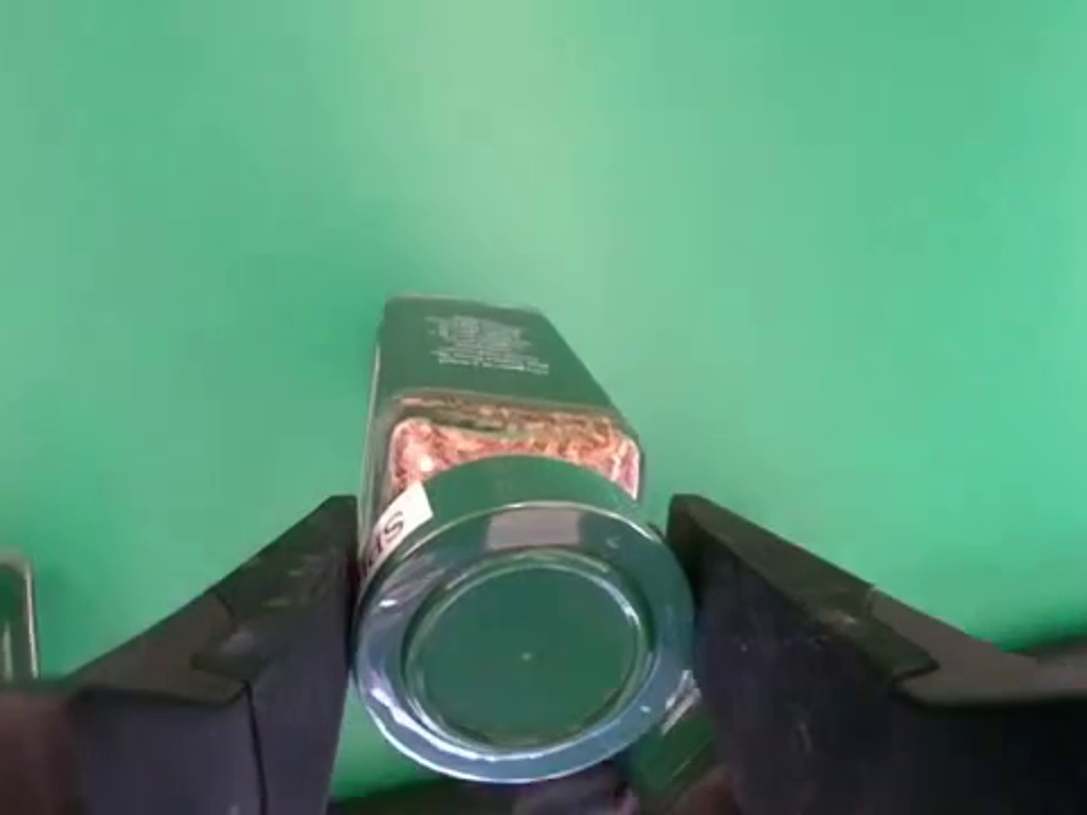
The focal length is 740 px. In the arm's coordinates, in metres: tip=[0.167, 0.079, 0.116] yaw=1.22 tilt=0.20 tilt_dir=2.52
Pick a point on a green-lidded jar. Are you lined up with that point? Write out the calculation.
Green-lidded jar: at (526, 610)
Going straight down, the gripper lands at: (527, 533)
Error right in the picture ≈ -0.004 m
Error up in the picture ≈ -0.001 m
Picture right, in the arm's axes = (cos(yaw), sin(yaw)) = (cos(1.22), sin(1.22)) = (0.344, 0.939)
Picture up, in the arm's axes = (-sin(yaw), cos(yaw)) = (-0.939, 0.344)
Move = error right * picture right + error up * picture up = -0.004 * (0.344, 0.939) + (-0.001) * (-0.939, 0.344) = (0.000, -0.004) m
Target = tip + move = (0.167, 0.079) + (0.000, -0.004) = (0.167, 0.075) m
Distance to move = sqrt(0.000^2 + (-0.004)^2) = 0.004 m
Lined up (within 0.02 m)? 0.004 < 0.02, so yes
